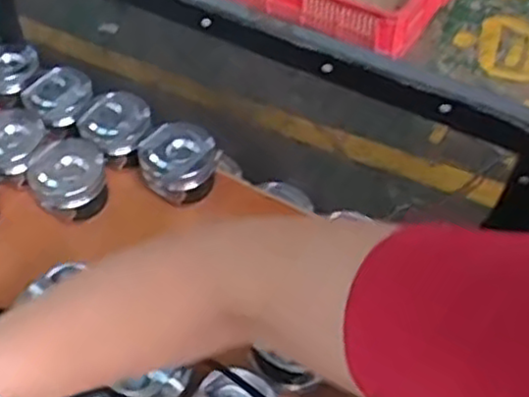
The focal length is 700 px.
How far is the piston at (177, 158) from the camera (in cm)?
79.8
